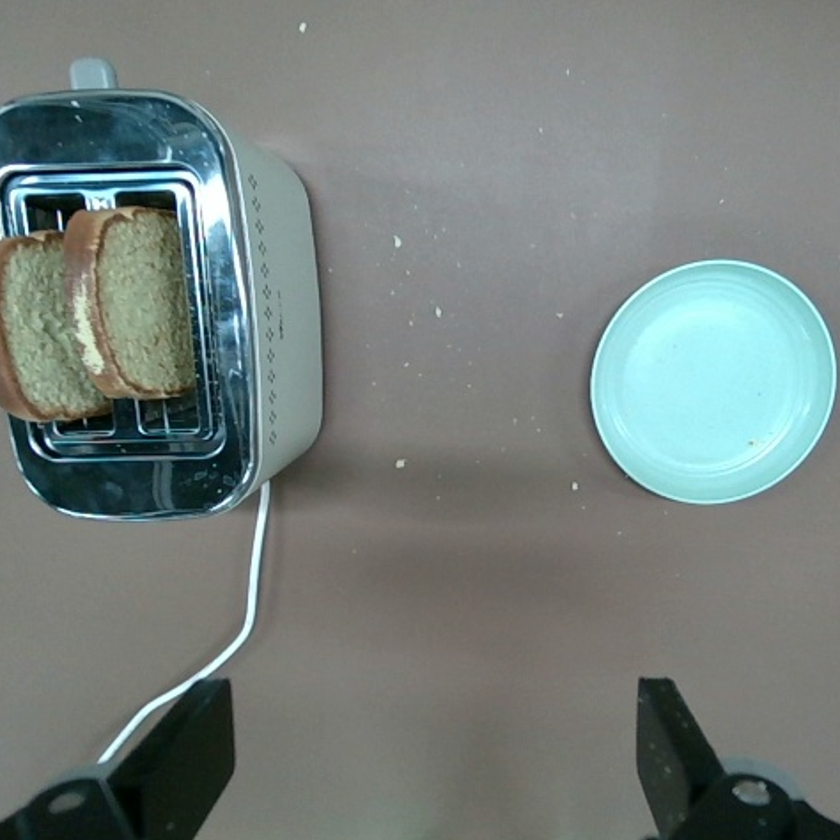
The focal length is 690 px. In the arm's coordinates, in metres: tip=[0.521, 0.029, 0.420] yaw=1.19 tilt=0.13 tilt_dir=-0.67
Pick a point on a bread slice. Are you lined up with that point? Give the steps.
Bread slice: pixel (36, 376)
Where the gripper would land: (485, 401)
Error right in the picture: about -0.236 m
Error up in the picture: about 0.053 m
Picture right, in the arm's axes = (cos(yaw), sin(yaw)) = (cos(1.19), sin(1.19)) = (0.372, 0.928)
Picture up, in the arm's axes = (-sin(yaw), cos(yaw)) = (-0.928, 0.372)
Move = error right * picture right + error up * picture up = -0.236 * (0.372, 0.928) + 0.053 * (-0.928, 0.372) = (-0.137, -0.199) m
New position = tip + move = (0.521, 0.029) + (-0.137, -0.199) = (0.384, -0.170) m
Length of the move = sqrt((-0.137)^2 + (-0.199)^2) = 0.242 m
Lined up (within 0.02 m)? 0.242 >= 0.02, so no
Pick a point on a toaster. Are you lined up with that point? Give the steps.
Toaster: pixel (94, 146)
Where the gripper would land: (485, 401)
Error right in the picture: about -0.206 m
Error up in the picture: about 0.176 m
Picture right, in the arm's axes = (cos(yaw), sin(yaw)) = (cos(1.19), sin(1.19)) = (0.372, 0.928)
Picture up, in the arm's axes = (-sin(yaw), cos(yaw)) = (-0.928, 0.372)
Move = error right * picture right + error up * picture up = -0.206 * (0.372, 0.928) + 0.176 * (-0.928, 0.372) = (-0.240, -0.126) m
New position = tip + move = (0.521, 0.029) + (-0.240, -0.126) = (0.281, -0.097) m
Length of the move = sqrt((-0.240)^2 + (-0.126)^2) = 0.271 m
Lined up (within 0.02 m)? 0.271 >= 0.02, so no
